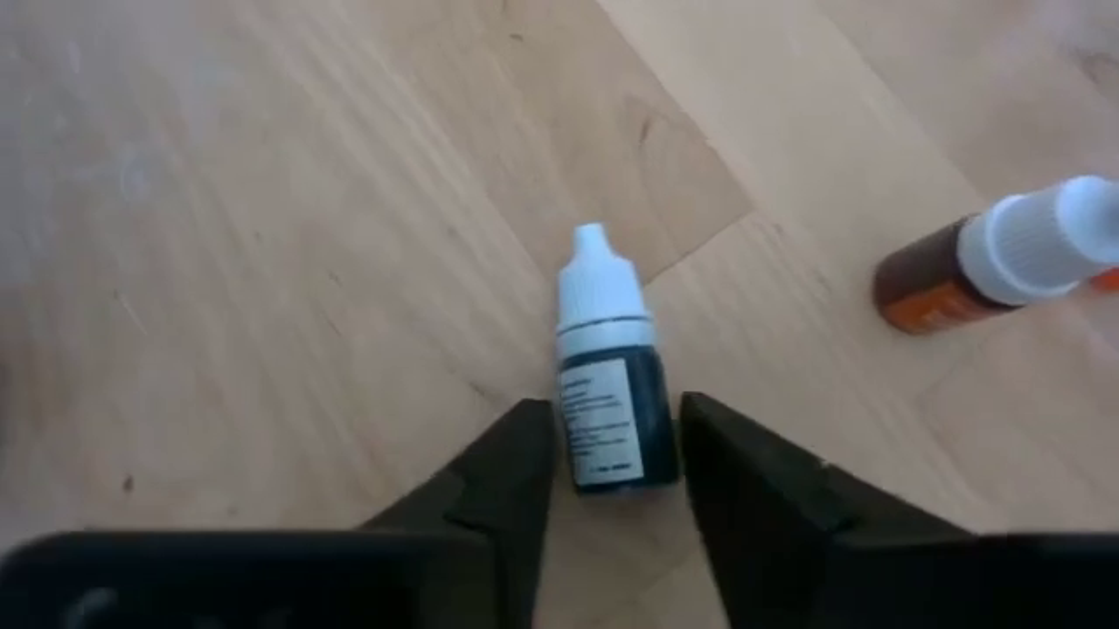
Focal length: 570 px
If the arms must not cross, with one working from the image's left and the other from its right, which object goes to the right arm, the small white-capped bottle near (616,411) or the white cap near (1039,245)? Format: JSON Answer: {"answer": "the white cap"}
From this camera angle, which side of the white cap near (1039,245) should you search to find the small white-capped bottle near (616,411): left or right? Format: JSON Answer: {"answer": "left"}
